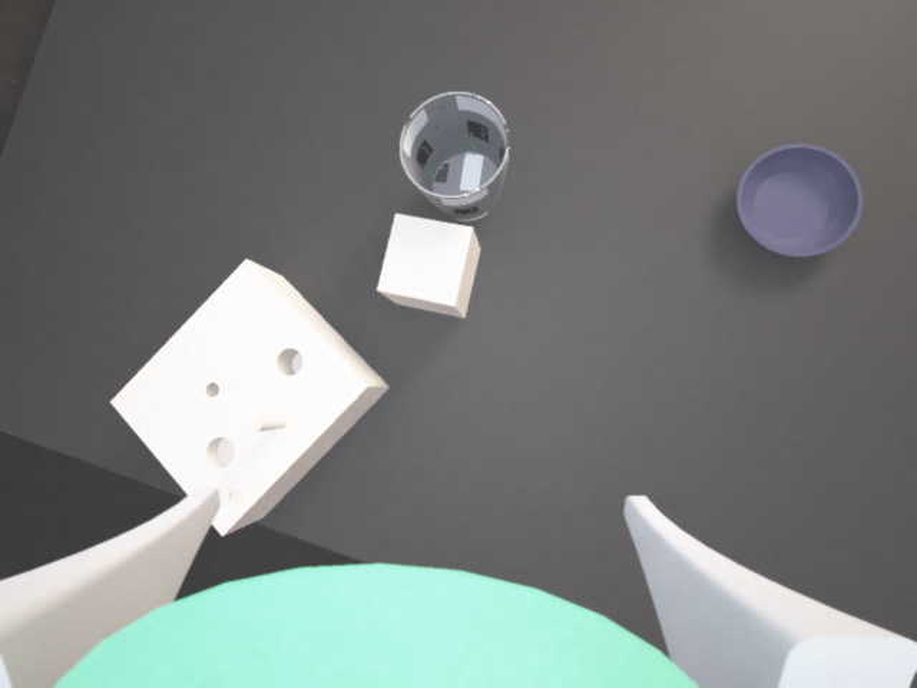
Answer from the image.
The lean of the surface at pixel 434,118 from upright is 6 deg.
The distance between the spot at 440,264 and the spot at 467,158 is 11 cm.
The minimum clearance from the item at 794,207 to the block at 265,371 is 28 cm.
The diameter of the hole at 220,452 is 2 cm.
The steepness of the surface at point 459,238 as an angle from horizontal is 0 deg.
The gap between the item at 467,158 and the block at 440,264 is 1 cm.
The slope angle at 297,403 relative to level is 0 deg.
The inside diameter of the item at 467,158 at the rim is 7 cm.
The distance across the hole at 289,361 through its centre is 2 cm.
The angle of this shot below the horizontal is 80 deg.
